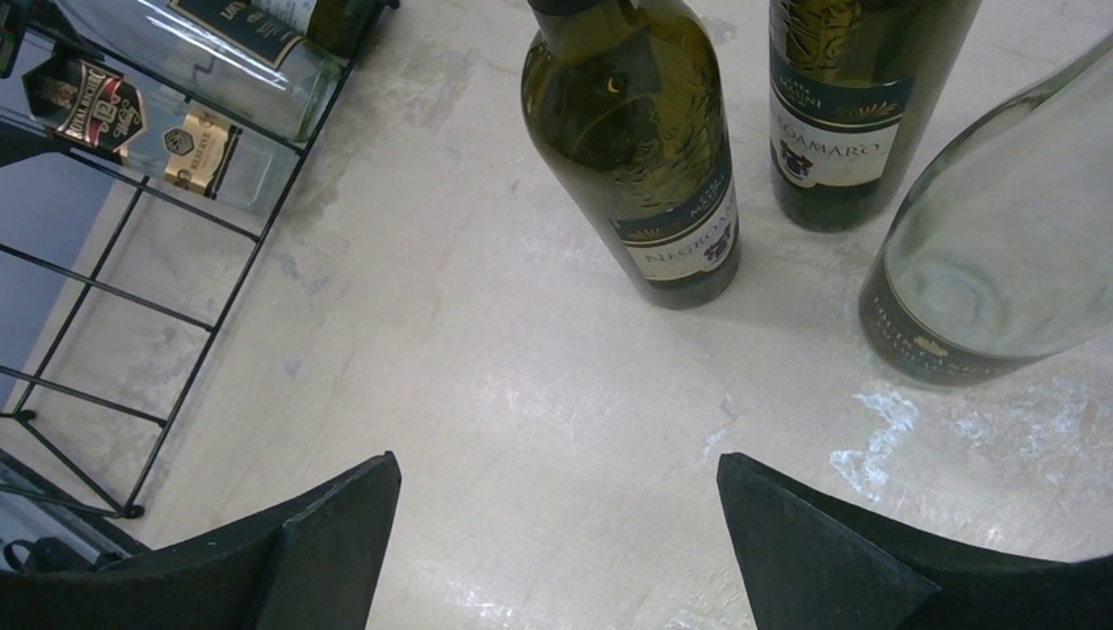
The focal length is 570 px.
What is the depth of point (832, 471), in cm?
31.9
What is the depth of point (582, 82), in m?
0.18
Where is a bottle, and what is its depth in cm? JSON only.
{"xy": [620, 78], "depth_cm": 17.9}
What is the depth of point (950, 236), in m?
0.19
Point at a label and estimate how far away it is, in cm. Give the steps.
Pixel: (198, 143)
Opposite edges: (181, 187), (212, 111)
Apparent size = √((212 - 181)² + (187 - 111)²) = 82 px
Physical size ≈ 6.4 cm
Depth = focal length × physical size / apparent size = 570 × 6.4 / 82 = 44.5 cm
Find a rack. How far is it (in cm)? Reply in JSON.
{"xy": [121, 508], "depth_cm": 47.9}
